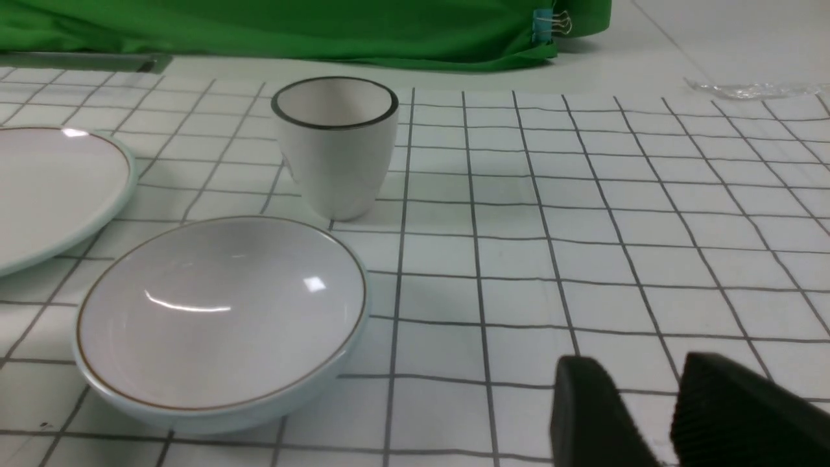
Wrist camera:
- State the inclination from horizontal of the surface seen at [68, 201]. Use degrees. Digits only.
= 4
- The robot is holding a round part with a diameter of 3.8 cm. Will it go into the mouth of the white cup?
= yes
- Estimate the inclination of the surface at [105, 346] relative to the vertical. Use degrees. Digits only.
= 28
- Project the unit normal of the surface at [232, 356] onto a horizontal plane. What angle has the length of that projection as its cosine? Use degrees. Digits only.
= 89
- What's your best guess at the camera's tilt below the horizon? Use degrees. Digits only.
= 38
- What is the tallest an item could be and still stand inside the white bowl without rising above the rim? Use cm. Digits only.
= 4.4
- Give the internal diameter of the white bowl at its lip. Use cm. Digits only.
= 12.8
